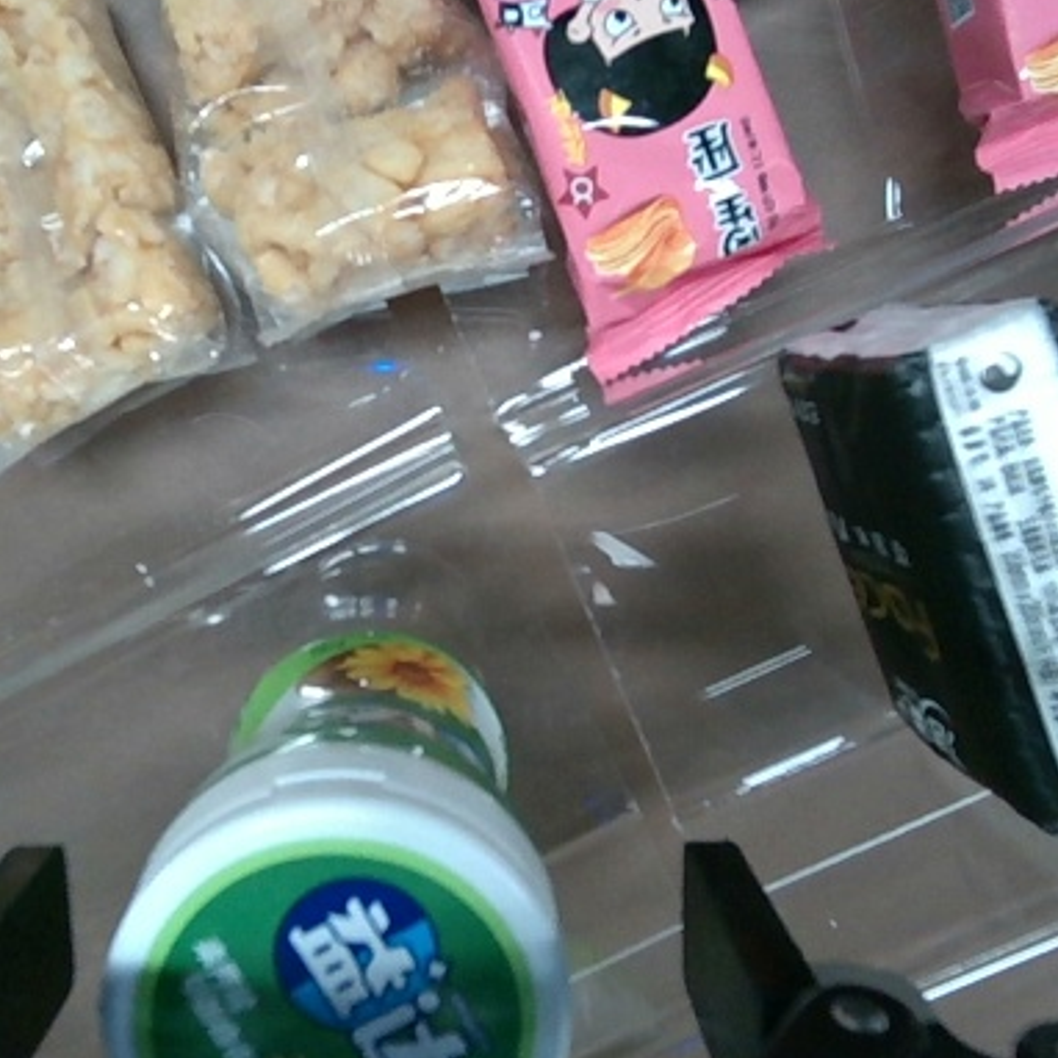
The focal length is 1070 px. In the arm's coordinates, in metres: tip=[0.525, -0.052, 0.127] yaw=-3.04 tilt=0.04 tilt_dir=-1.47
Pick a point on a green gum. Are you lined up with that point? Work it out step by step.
Green gum: pixel (342, 962)
Where the gripper would land: (385, 855)
Gap right in the picture ≈ -0.003 m
Gap up in the picture ≈ 0.003 m
Picture right, in the arm's axes = (cos(yaw), sin(yaw)) = (cos(-3.04), sin(-3.04)) = (-0.995, -0.101)
Picture up, in the arm's axes = (-sin(yaw), cos(yaw)) = (0.101, -0.995)
Move = gap right × picture right + gap up × picture up = -0.003 × (-0.995, -0.101) + 0.003 × (0.101, -0.995) = (0.003, -0.003) m
Goal = tip + move = (0.525, -0.052) + (0.003, -0.003) = (0.528, -0.055) m
Distance to move = √(0.003² + (-0.003)²) = 0.004 m
Lined up (within 0.02 m)? 0.004 < 0.02, so yes
